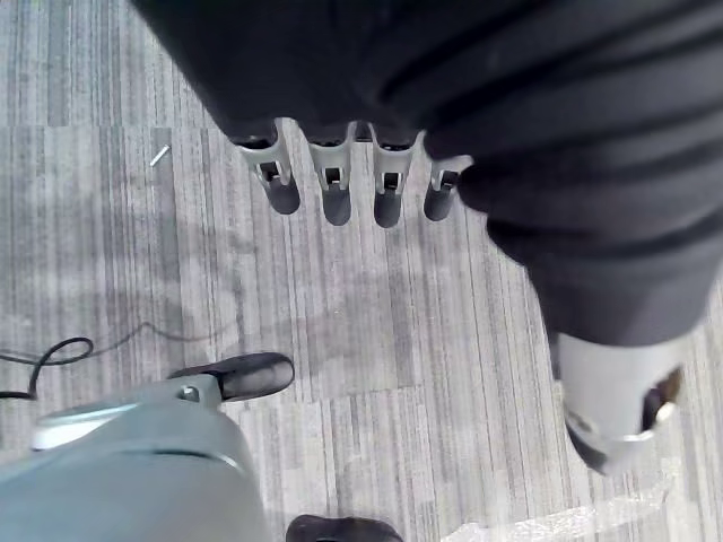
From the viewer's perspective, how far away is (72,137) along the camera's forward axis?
1.807 ft

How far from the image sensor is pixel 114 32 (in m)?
0.562

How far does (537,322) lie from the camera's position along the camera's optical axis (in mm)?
662

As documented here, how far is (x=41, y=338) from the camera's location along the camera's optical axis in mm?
534

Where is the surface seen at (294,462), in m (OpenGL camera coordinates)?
(-0.123, -0.276, -0.578)

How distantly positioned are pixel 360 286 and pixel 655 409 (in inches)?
21.49

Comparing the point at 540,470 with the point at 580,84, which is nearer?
the point at 580,84

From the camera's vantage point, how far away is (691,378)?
72.0cm

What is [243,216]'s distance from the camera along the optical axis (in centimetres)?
58.4

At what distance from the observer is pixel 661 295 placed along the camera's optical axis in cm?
6.0

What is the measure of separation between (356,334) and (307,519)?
30.6 centimetres

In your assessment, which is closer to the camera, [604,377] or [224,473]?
[604,377]

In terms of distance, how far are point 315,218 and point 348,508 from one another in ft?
1.599

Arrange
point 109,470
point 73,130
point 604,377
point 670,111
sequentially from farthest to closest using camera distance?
point 73,130 → point 109,470 → point 604,377 → point 670,111

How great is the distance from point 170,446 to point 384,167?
0.165 m

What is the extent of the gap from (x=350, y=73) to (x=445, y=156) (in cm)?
2.6

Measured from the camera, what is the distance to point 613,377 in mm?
74

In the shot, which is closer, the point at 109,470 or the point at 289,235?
the point at 109,470

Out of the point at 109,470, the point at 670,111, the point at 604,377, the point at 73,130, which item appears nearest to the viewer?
the point at 670,111

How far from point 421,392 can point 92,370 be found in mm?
524

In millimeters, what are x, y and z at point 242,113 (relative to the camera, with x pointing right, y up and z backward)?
(-32, 46, -90)

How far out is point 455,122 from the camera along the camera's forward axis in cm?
6.5

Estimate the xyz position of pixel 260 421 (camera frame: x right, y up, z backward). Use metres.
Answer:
(-0.177, -0.208, -0.574)
